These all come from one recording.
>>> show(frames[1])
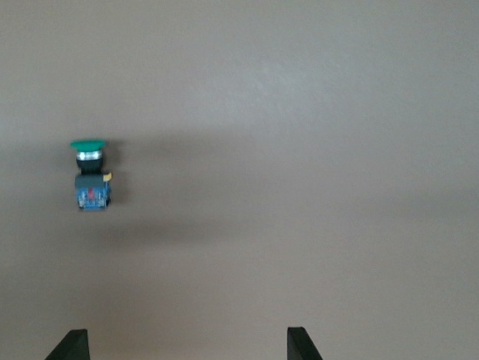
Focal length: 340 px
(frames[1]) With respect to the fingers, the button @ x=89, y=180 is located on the left.
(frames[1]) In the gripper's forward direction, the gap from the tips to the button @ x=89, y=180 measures 23 centimetres.
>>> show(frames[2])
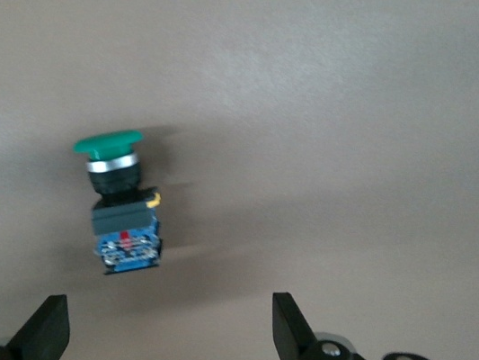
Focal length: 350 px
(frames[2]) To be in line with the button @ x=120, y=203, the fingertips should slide 3 centimetres left.
